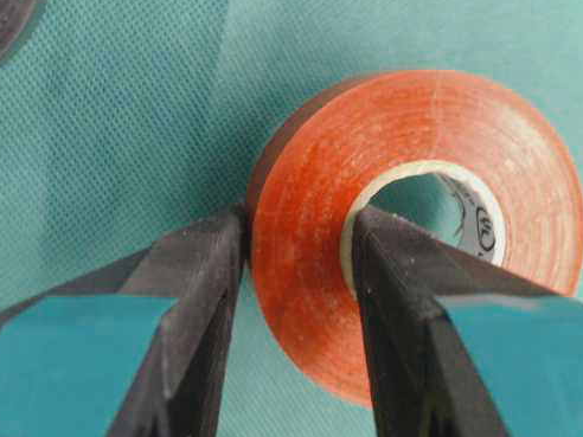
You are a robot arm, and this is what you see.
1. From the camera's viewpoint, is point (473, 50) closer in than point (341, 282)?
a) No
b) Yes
a
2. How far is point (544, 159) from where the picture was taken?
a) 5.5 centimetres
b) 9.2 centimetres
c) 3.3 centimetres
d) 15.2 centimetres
d
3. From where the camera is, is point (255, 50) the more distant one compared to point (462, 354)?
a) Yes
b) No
a
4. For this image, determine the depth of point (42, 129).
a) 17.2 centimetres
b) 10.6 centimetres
a
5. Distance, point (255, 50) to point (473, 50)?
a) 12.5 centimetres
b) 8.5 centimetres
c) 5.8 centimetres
c
